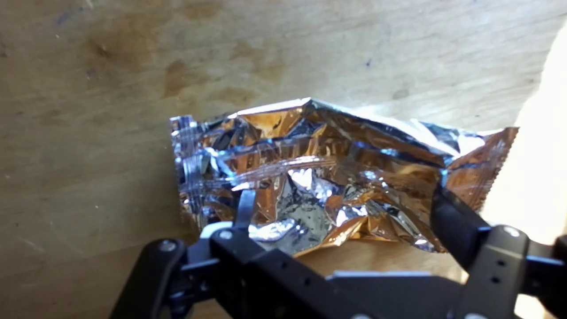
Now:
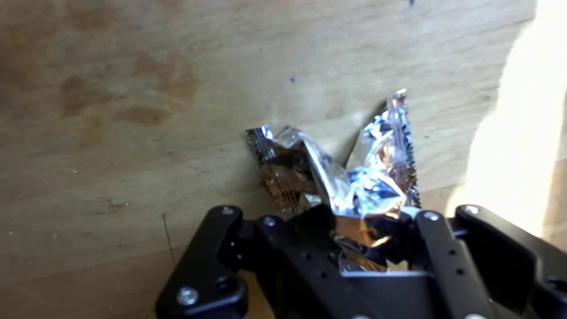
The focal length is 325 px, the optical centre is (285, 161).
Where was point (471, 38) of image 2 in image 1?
[523, 28]
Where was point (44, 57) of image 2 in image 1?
[155, 43]
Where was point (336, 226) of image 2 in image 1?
moved
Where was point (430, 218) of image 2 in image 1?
moved
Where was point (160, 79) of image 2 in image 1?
[253, 63]
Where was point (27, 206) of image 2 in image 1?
[117, 181]
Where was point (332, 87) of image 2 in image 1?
[401, 71]
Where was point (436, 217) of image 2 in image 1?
moved
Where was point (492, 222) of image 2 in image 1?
moved
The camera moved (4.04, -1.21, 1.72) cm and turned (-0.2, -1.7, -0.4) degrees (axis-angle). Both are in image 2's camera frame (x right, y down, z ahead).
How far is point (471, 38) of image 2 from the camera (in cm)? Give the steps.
In image 1: (523, 28)
Lens distortion: small
With the camera's turn undone = (523, 28) rotated by (0.2, 1.7, 0.4) degrees = (539, 25)
Shift in x = 539 - 471 = 68 px
Pixels from centre = 539 - 285 = 254 px
Depth = (focal length · move right - pixels from centre · move ahead) / shift = (325 · 4.04 - 254 · 1.72) / 68 = (1313 - 436.88) / 68 = 876.12 / 68 = 12.9 cm
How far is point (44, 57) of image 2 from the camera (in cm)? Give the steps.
In image 1: (155, 43)
Lens distortion: small
With the camera's turn undone = (155, 43) rotated by (0.2, 1.7, 0.4) degrees = (167, 42)
Shift in x = 167 - 44 = 123 px
Pixels from centre = 167 - 285 = -118 px
Depth = (focal length · move right - pixels from centre · move ahead) / shift = (325 · 4.04 - (-118) · 1.72) / 123 = (1313 - (-202.96)) / 123 = 1515.96 / 123 = 12.3 cm
